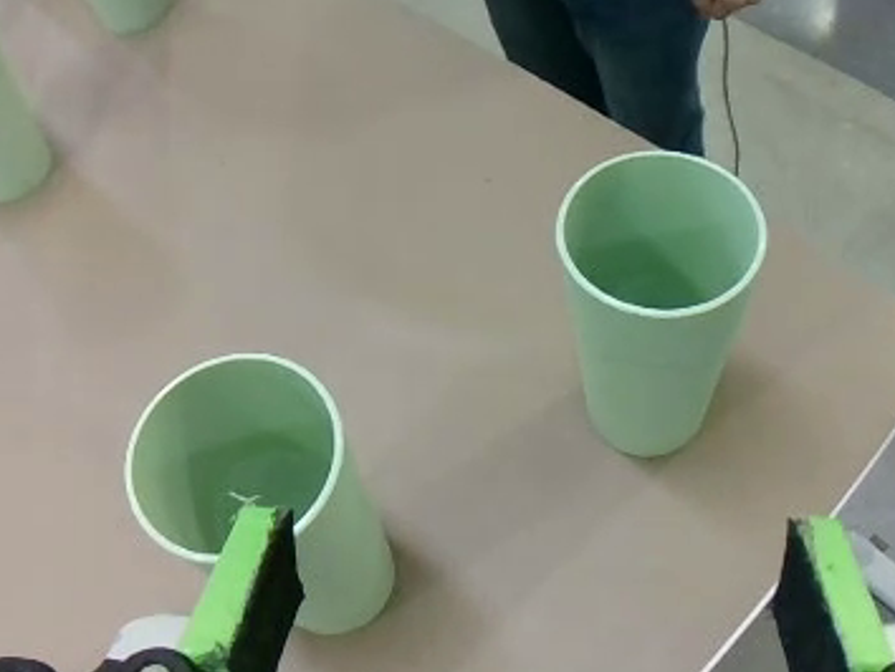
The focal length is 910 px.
the cup at (661, 233) width estimate: 7.3 cm.
the cup at (661, 233) depth estimate: 42.4 cm.
